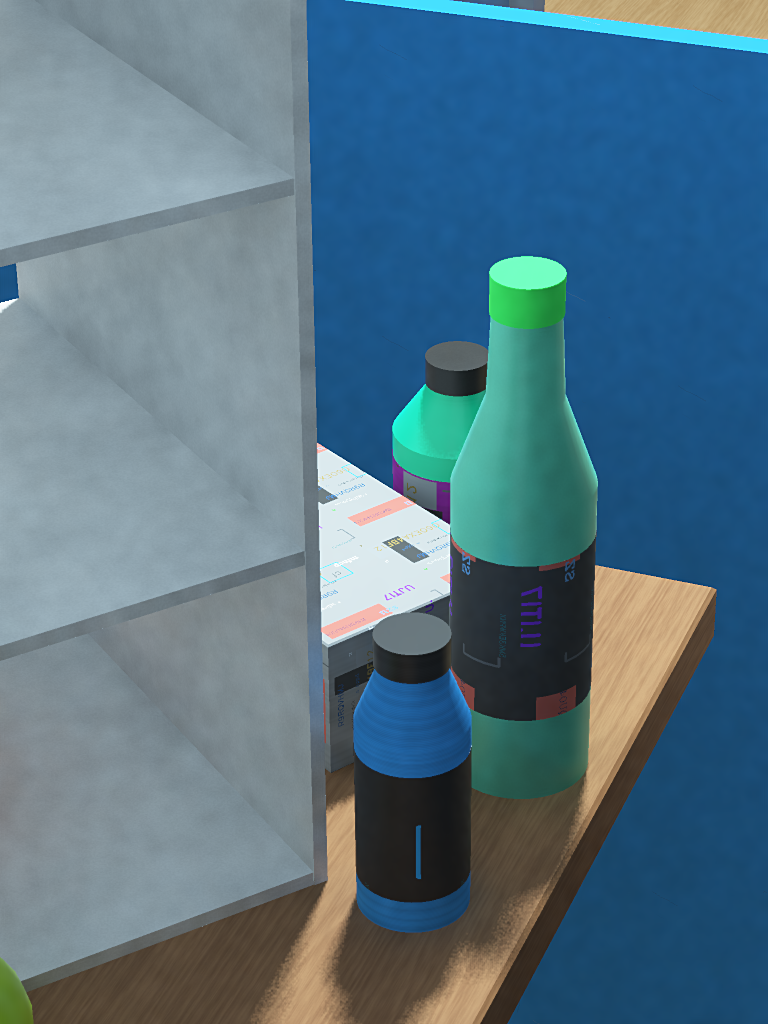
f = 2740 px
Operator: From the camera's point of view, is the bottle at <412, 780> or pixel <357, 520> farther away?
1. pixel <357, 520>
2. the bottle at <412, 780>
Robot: 1
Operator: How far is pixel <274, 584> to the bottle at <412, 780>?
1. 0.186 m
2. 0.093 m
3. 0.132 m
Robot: 2
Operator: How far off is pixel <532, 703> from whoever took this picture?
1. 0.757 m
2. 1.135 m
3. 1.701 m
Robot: 2
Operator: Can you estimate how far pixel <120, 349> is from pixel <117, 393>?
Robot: 0.019 m.
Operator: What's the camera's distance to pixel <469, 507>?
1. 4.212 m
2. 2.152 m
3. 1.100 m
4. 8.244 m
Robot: 3
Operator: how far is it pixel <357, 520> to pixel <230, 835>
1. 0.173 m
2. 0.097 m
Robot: 1
